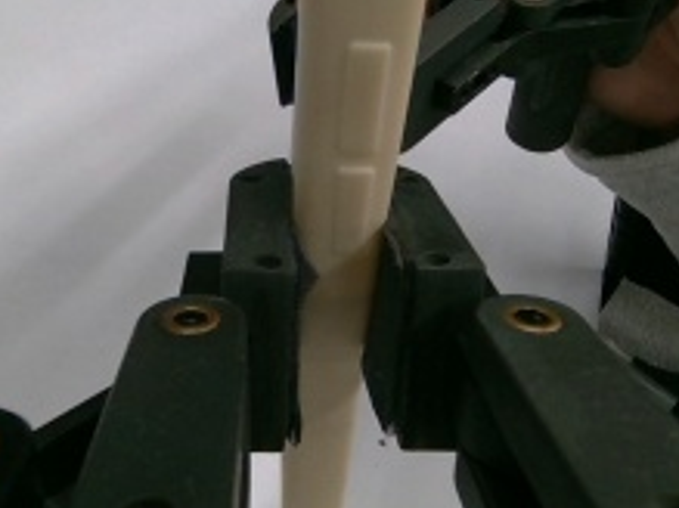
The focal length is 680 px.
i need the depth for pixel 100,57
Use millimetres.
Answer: 334 millimetres
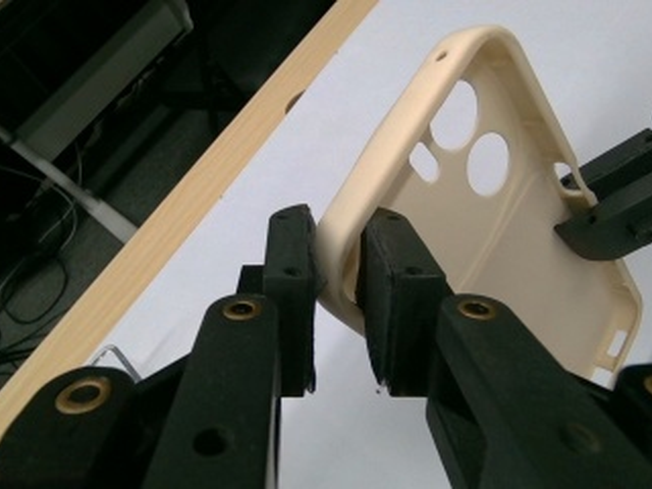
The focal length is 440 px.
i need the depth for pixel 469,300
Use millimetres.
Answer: 77 millimetres
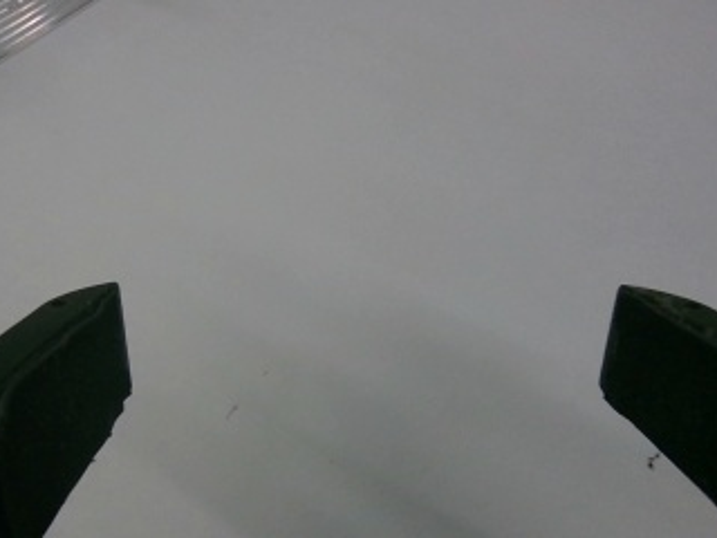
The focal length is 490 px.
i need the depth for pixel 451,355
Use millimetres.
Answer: 197 millimetres
